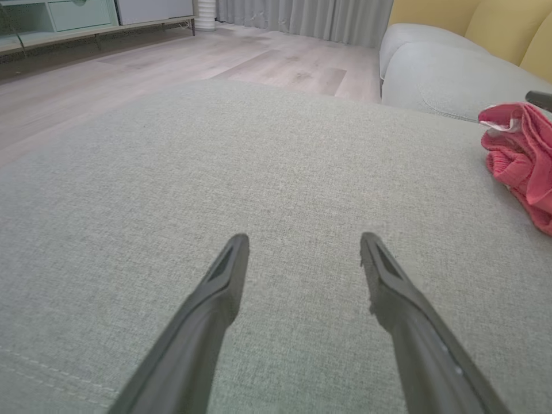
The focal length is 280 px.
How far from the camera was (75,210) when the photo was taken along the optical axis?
0.694 ft

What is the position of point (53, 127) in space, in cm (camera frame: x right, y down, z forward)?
(-81.7, -29.0, 109.4)

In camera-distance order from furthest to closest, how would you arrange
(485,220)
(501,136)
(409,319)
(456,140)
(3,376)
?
(456,140), (501,136), (485,220), (3,376), (409,319)

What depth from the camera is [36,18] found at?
4.798 feet

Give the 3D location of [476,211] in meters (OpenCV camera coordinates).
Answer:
(0.163, 0.004, 0.213)

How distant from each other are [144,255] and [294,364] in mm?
114

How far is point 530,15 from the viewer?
4.030ft

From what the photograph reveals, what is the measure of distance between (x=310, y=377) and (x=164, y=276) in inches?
4.01

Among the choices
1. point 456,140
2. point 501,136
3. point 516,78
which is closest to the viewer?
point 501,136

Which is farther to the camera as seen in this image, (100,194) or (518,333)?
(100,194)

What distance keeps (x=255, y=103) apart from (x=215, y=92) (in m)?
0.078

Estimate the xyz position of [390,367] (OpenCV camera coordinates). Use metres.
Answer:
(0.059, 0.084, 0.137)

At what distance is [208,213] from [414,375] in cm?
17.3

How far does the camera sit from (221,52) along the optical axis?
2.268 metres

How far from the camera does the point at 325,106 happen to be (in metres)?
0.390

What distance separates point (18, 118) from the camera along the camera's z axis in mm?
1144

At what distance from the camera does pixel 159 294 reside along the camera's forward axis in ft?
0.544

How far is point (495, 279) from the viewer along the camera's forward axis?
0.168 m

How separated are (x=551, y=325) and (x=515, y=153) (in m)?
0.153

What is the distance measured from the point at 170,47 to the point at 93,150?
2.369 metres

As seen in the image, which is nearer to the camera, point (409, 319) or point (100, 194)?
point (409, 319)

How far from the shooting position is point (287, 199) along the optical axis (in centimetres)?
22.0

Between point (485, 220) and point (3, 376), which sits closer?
point (3, 376)
